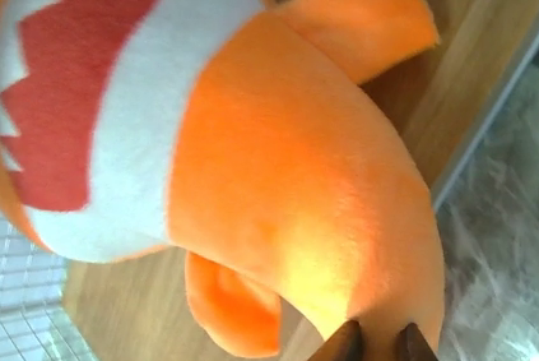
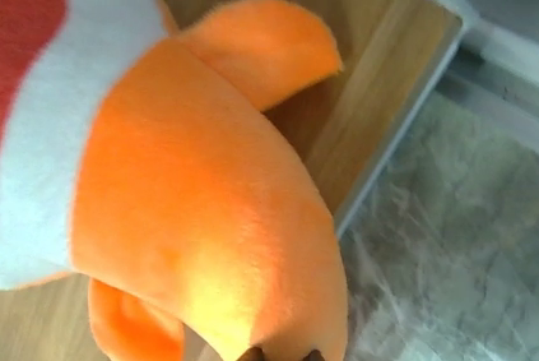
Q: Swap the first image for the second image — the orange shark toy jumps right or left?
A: Left.
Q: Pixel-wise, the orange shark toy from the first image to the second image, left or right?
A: Left.
